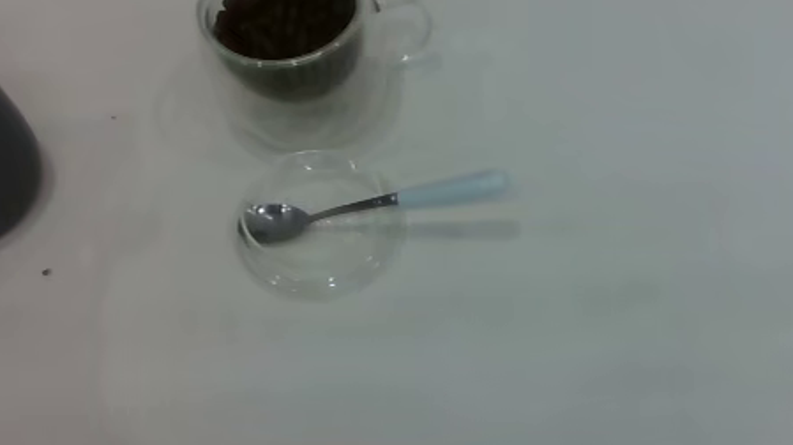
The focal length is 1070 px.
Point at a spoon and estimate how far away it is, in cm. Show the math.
Position in the image: (271, 221)
Opposite edges: (245, 226), (505, 188)
Apparent size = sqrt((505 - 245)**2 + (226 - 188)**2) = 263 px
Real size ~ 13.9 cm
Depth = focal length * real size / apparent size = 1070 * 13.9 / 263 = 56.6 cm
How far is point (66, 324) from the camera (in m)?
0.547
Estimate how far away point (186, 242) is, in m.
0.570
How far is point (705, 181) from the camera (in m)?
0.581
